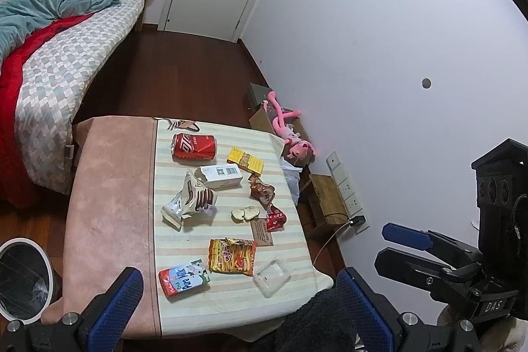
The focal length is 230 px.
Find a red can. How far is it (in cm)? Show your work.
Location: (194, 146)
Opposite edges: (171, 145), (216, 148)
Size in the image = sqrt((216 - 171)^2 + (148 - 145)^2) = 45 px
True size: about 11.2 cm
Depth = focal length * true size / size in the image = 230 * 11.2 / 45 = 57.2 cm
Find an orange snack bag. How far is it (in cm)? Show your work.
Location: (232, 256)
Opposite edges: (208, 254), (254, 258)
Size in the image = sqrt((254 - 208)^2 + (258 - 254)^2) = 46 px
True size: about 10.1 cm
Depth = focal length * true size / size in the image = 230 * 10.1 / 46 = 50.5 cm
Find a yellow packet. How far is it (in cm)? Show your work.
Location: (245, 160)
Opposite edges: (229, 153), (262, 169)
Size in the image = sqrt((262 - 229)^2 + (169 - 153)^2) = 37 px
True size: about 10.3 cm
Depth = focal length * true size / size in the image = 230 * 10.3 / 37 = 64.0 cm
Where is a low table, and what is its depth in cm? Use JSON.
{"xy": [111, 209], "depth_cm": 45.0}
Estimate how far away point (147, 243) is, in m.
0.445
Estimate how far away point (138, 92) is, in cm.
128.6
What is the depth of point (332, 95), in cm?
111.9
